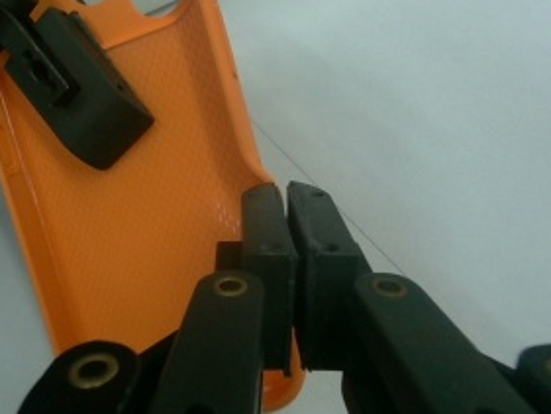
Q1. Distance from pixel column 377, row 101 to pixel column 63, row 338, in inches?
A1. Somewhere around 8.3 inches.

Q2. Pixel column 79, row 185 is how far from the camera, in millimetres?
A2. Roughly 147 millimetres from the viewpoint.

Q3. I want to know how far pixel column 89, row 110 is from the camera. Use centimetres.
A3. It's roughly 12.3 centimetres from the lens.

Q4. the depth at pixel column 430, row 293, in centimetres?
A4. Looks like 20.5 centimetres.

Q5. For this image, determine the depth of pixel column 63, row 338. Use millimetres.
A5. I'd estimate 138 millimetres.

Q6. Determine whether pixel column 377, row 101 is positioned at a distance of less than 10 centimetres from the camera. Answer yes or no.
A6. No

